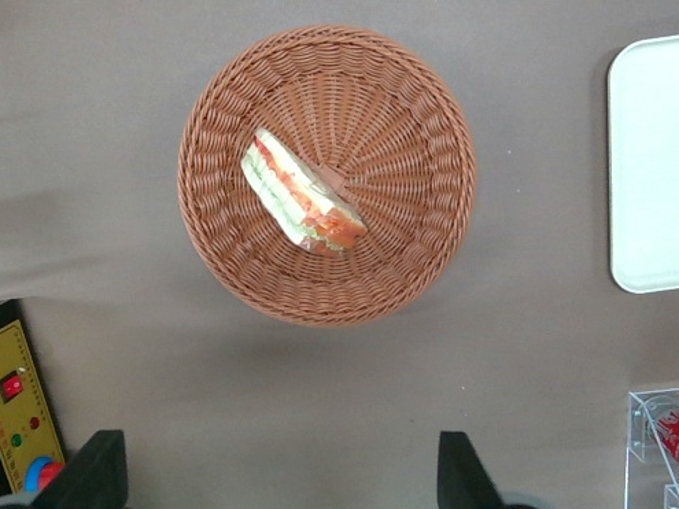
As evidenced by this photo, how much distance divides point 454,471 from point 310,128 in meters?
0.47

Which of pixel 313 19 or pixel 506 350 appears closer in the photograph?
pixel 313 19

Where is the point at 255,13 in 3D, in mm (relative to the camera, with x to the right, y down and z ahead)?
(-85, -245, 543)

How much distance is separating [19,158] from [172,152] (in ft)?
0.55

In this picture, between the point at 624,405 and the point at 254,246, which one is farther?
the point at 624,405

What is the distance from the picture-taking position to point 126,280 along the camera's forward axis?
1.972 ft

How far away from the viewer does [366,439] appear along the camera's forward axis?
2.111 feet

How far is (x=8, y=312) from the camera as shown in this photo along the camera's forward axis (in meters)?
0.59

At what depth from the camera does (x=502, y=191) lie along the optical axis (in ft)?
1.90

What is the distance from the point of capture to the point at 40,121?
0.56m

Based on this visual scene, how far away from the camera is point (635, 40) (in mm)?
549

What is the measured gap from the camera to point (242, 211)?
0.57 m

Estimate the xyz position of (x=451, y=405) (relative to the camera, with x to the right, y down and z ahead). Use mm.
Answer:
(134, 181, 634)

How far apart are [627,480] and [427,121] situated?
50.7 centimetres

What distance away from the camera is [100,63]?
55.2 centimetres

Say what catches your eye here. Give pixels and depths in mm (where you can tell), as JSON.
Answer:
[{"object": "basket", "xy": [325, 173]}, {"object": "sandwich", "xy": [299, 195], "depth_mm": 472}]

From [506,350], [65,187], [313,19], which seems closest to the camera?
[313,19]

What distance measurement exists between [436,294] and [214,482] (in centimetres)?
36.3
